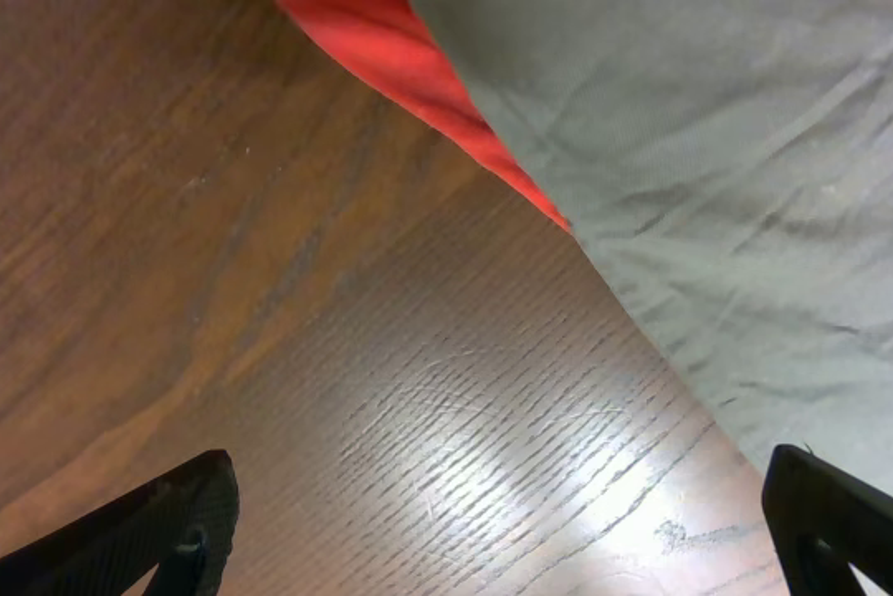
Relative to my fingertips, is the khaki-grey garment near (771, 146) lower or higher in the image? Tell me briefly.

In the image, the khaki-grey garment near (771, 146) appears higher than the fingertips.

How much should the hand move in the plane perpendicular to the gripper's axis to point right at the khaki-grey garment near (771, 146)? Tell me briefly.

10 cm right and 4 cm up should do it.

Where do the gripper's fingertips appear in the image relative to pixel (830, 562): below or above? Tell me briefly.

The gripper's fingertips appear above pixel (830, 562) in the image.

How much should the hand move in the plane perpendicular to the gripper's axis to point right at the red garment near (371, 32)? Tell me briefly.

4 cm left and 8 cm up should do it.

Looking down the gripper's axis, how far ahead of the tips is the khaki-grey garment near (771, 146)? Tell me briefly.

About 13 cm along the axis.

